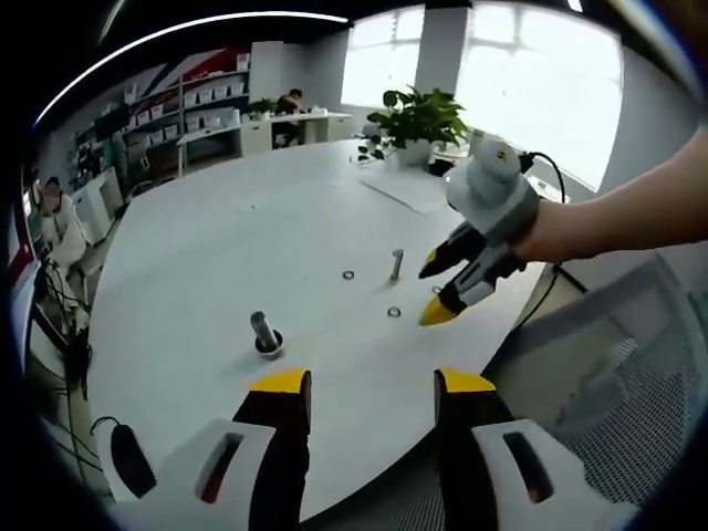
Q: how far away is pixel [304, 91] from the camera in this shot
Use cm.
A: Looks like 421.9cm.
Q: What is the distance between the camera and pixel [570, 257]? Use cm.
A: Its depth is about 16.1cm.
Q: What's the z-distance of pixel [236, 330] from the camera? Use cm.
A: Estimated at 27.8cm.
